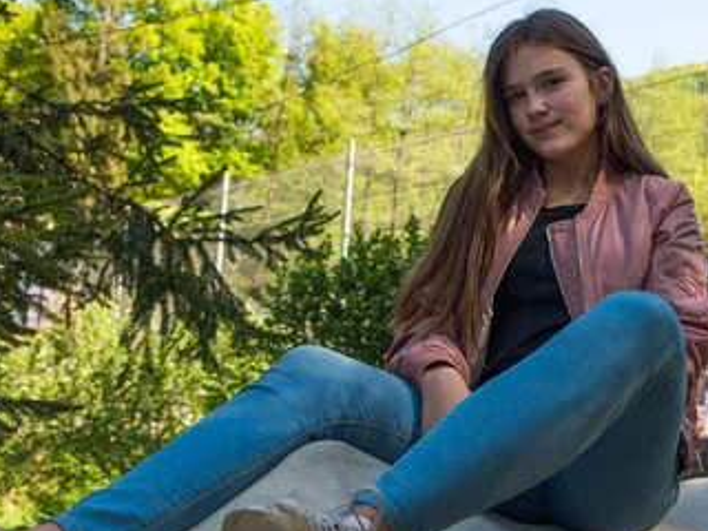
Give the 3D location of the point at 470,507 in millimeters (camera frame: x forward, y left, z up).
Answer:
(1947, -177, -369)

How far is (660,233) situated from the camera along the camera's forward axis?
2646 mm

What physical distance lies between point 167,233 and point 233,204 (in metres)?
10.9

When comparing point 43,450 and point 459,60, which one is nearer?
point 43,450

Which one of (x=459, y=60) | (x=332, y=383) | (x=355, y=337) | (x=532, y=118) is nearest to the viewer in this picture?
(x=332, y=383)

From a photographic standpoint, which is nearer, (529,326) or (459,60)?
(529,326)

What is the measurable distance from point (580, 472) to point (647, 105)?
10920mm

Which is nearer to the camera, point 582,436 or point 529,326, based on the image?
point 582,436

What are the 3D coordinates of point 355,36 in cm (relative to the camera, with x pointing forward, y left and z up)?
(4020, -2, 708)

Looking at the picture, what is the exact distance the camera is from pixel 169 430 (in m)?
11.0

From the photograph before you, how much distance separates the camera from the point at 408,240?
32.5 feet

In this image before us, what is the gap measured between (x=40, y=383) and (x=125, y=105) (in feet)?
21.9

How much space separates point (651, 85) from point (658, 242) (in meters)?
9.99

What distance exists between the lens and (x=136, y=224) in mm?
5129

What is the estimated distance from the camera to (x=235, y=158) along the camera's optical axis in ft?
111

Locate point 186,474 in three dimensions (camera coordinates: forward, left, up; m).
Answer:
(2.27, 0.30, -0.37)

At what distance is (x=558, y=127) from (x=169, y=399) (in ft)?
28.8

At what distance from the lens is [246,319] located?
17.8ft

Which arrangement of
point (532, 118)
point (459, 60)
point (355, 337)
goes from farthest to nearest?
point (459, 60) > point (355, 337) > point (532, 118)

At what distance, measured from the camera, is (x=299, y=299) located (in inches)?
376

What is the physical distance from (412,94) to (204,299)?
35.7 metres

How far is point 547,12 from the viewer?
2931 millimetres

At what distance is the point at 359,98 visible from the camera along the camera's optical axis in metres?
38.6
